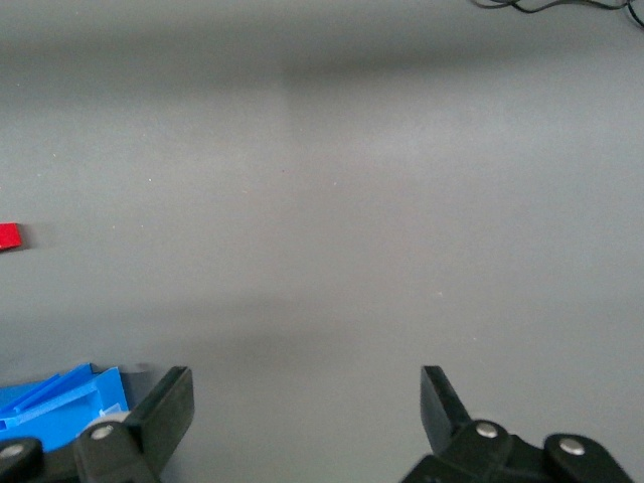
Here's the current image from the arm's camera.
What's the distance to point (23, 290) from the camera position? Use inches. Approx. 23.5 in.
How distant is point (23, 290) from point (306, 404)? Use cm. Approx. 47.1 cm.
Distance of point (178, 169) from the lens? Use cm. Approx. 55.7 cm.
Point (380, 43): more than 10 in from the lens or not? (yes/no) Yes.
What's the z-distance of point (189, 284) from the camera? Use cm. Approx. 57.9 cm.
